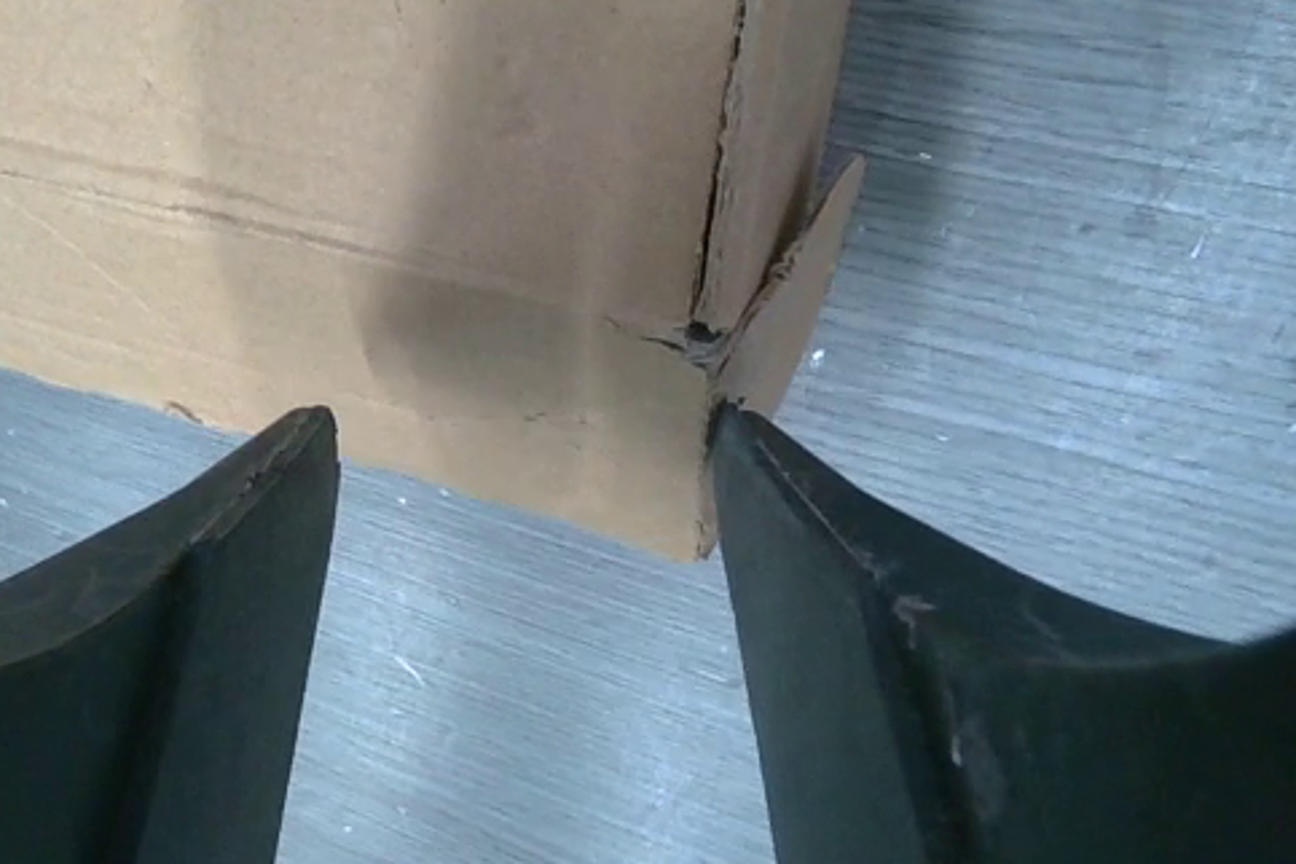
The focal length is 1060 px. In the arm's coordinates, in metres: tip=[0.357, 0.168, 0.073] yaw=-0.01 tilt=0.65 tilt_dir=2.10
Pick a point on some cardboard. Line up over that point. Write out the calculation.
Cardboard: pixel (226, 30)
Where the gripper would land: (521, 416)
Error right in the picture ≈ -0.040 m
Error up in the picture ≈ 0.054 m
Picture right, in the arm's axes = (cos(yaw), sin(yaw)) = (cos(-0.01), sin(-0.01)) = (1.000, -0.010)
Picture up, in the arm's axes = (-sin(yaw), cos(yaw)) = (0.010, 1.000)
Move = error right × picture right + error up × picture up = -0.040 × (1.000, -0.010) + 0.054 × (0.010, 1.000) = (-0.039, 0.054) m
Target = tip + move = (0.357, 0.168) + (-0.039, 0.054) = (0.318, 0.222) m
Distance to move = √((-0.039)² + 0.054²) = 0.067 m
Lined up before the move (within 0.02 m)? 0.067 ≥ 0.02, so no
